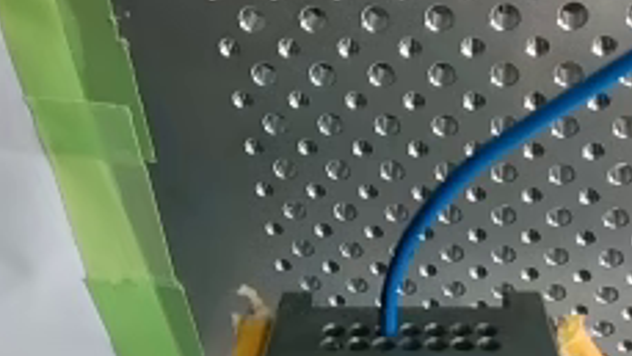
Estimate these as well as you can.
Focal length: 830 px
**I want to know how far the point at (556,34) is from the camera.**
25 cm

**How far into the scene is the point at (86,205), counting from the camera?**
35 cm

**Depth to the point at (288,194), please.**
32 cm

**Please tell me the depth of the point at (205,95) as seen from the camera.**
30 cm

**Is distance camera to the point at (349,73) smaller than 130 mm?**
Nope

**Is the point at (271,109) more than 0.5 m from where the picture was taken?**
Nope

